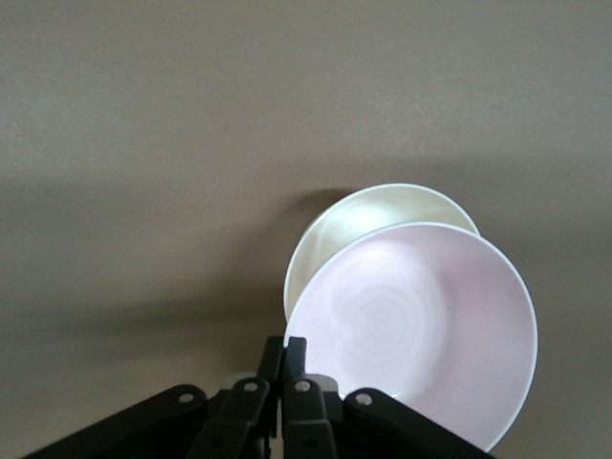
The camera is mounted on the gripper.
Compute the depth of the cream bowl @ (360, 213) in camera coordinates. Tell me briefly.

I'd say 235 mm.

